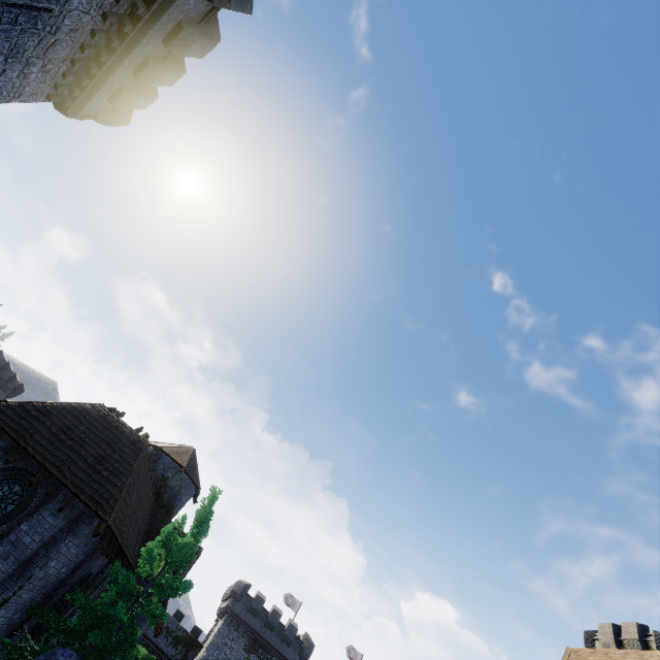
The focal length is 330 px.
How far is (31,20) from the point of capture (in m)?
10.2

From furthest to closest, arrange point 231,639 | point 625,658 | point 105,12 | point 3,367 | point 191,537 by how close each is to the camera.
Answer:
point 3,367
point 231,639
point 191,537
point 105,12
point 625,658

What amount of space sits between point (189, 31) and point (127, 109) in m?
6.32

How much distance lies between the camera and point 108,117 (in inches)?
680

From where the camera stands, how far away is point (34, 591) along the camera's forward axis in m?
11.2

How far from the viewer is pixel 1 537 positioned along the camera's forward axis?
1088 centimetres

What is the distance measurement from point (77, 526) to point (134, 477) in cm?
289

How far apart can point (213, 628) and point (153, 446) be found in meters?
31.6

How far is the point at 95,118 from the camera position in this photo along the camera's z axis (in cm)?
1688

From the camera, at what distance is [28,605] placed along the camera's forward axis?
1145 cm

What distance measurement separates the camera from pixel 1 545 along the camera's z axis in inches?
416

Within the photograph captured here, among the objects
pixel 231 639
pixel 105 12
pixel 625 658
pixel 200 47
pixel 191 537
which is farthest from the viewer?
pixel 231 639

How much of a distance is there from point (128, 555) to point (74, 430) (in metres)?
7.77

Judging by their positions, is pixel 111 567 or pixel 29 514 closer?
pixel 29 514

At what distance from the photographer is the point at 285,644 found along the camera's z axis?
128 ft

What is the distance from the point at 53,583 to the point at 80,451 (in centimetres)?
457

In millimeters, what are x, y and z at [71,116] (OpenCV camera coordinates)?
(-12574, -10416, 16062)

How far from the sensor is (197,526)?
49.7 feet

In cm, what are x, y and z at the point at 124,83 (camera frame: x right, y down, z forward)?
(-932, -1119, 1495)

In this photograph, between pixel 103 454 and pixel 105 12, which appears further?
pixel 103 454

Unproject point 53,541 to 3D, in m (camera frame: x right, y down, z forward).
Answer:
(-9.35, 7.16, 11.15)

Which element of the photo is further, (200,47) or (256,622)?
(256,622)

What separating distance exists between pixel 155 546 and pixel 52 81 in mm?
19767
